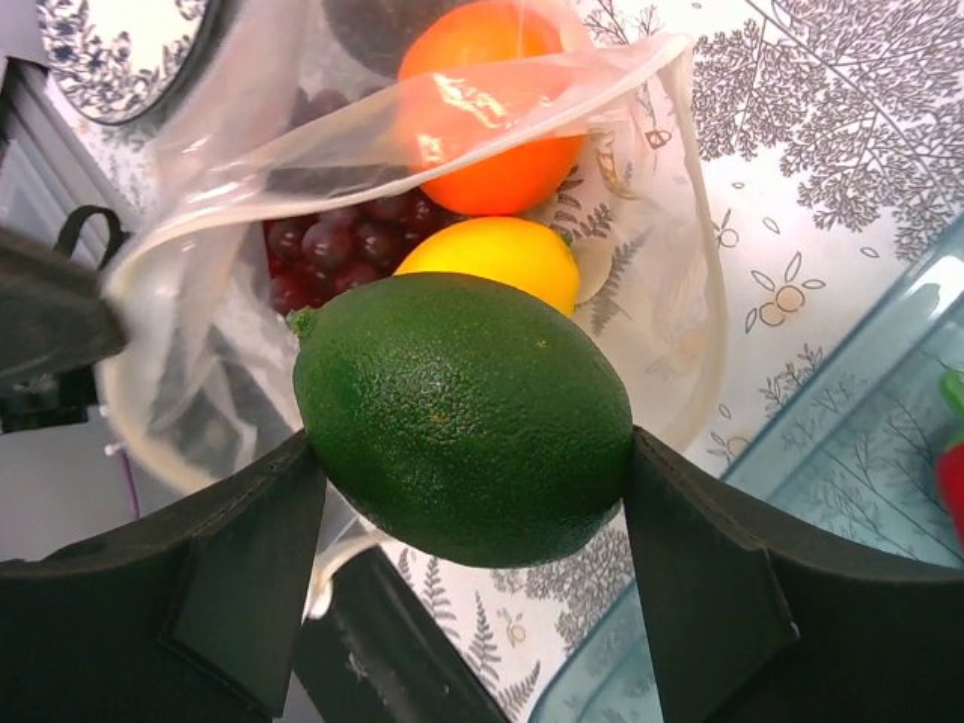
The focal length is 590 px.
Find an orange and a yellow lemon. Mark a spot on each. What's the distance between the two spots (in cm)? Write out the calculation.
Orange: pixel (454, 112), depth ≈ 19.4 cm
Yellow lemon: pixel (523, 255), depth ≈ 21.3 cm
Offset across the image ≈ 5.0 cm
Depth offset = 21.3 - 19.4 = 1.9 cm
Total distance = √(offset across the image² + depth offset²) = √(5.0² + 1.9²) = 5.3 cm
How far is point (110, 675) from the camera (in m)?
0.06
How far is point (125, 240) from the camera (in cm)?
43.2
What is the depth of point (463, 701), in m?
0.30
